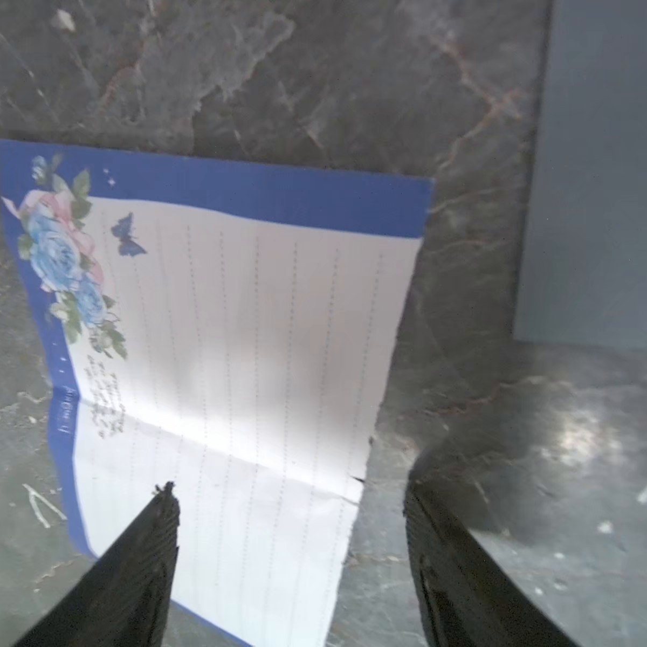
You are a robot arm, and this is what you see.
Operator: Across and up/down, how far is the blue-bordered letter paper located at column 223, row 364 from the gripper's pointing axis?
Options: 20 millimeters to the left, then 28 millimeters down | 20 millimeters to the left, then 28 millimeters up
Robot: 20 millimeters to the left, then 28 millimeters up
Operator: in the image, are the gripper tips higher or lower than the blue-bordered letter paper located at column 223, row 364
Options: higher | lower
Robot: lower
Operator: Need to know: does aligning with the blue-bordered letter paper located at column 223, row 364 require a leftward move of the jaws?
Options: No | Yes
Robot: Yes
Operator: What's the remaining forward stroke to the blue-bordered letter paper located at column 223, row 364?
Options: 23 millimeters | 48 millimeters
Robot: 23 millimeters
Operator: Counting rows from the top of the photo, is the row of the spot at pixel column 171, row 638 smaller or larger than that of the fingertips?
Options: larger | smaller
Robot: larger
